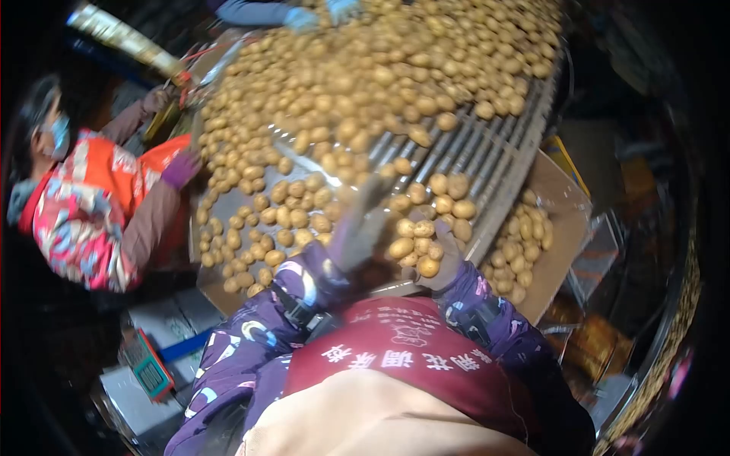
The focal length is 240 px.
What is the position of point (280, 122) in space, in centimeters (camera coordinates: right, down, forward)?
(-20.2, -28.0, 53.5)

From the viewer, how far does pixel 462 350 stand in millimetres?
209

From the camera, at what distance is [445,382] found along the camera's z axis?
0.505 feet

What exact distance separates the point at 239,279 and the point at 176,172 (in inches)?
13.29

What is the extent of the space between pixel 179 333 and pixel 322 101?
1009mm

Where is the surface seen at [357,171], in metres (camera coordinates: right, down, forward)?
(-0.004, -0.135, 0.517)

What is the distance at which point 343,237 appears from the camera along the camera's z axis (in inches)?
12.48

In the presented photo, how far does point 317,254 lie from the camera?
0.321m

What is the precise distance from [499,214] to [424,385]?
1.326ft

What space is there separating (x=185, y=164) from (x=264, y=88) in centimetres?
30.1

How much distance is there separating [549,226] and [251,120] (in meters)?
0.905

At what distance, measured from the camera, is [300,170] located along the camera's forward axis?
561mm

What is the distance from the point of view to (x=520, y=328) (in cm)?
28.6

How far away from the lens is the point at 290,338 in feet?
0.976

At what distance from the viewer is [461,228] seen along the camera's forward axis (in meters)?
0.459

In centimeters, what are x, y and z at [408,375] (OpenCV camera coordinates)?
(4.0, 11.5, 15.9)

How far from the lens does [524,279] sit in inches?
21.23
